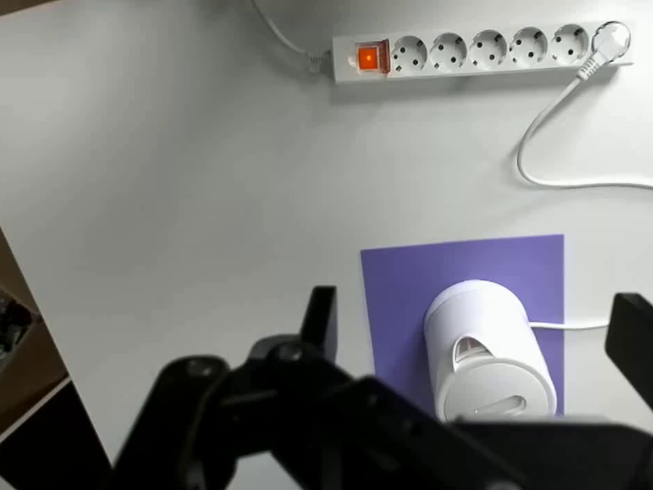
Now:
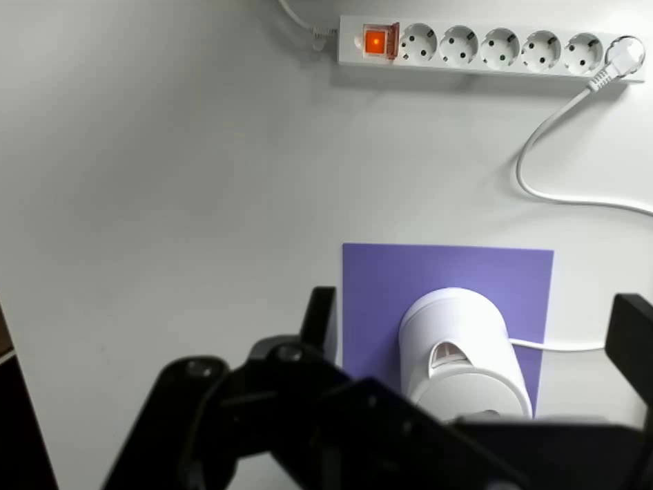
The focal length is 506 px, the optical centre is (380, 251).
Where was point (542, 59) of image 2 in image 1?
[530, 54]
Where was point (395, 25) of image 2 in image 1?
[385, 41]
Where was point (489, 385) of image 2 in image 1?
[511, 373]
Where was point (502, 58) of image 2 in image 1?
[491, 57]
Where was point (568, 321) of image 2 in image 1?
[587, 299]
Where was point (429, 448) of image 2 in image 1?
on the gripper
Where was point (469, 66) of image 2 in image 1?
[461, 70]
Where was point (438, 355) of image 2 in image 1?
[461, 349]
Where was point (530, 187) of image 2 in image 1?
[533, 177]
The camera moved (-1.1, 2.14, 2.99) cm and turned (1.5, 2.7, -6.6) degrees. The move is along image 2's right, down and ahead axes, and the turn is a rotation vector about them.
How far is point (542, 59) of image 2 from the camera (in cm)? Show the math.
In image 1: (530, 54)
Lens distortion: small
Corrected for the turn = (530, 54) rotated by (-1.5, -2.7, 6.6) degrees = (523, 88)
Disparity in y = 88 − 59 = 29 px
Pixels from centre = 88 − 251 = -163 px
Depth = (focal length × move down − pixels from centre × move ahead) / disparity = (506 × 2.14 − (-163) × 2.99) / 29 = (1082.84 − (-487.37)) / 29 = 1570.21 / 29 = 54.1 cm
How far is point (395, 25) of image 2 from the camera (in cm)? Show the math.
In image 1: (385, 41)
Lens distortion: small
Corrected for the turn = (385, 41) rotated by (-1.5, -2.7, 6.6) degrees = (384, 57)
Disparity in y = 57 − 25 = 32 px
Pixels from centre = 57 − 251 = -194 px
Depth = (focal length × move down − pixels from centre × move ahead) / disparity = (506 × 2.14 − (-194) × 2.99) / 32 = (1082.84 − (-580.06)) / 32 = 1662.9 / 32 = 52.0 cm
